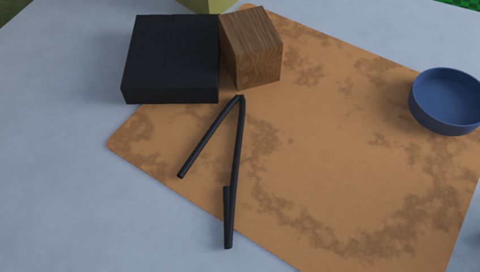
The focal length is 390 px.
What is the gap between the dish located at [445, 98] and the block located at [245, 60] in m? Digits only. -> 0.14
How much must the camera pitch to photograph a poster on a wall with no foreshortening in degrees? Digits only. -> 56
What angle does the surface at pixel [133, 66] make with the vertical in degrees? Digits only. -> 90
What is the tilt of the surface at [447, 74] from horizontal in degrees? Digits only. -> 86
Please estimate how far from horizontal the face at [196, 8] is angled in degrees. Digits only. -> 90
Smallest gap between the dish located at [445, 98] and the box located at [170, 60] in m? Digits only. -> 0.20
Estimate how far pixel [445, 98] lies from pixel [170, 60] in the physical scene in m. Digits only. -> 0.29
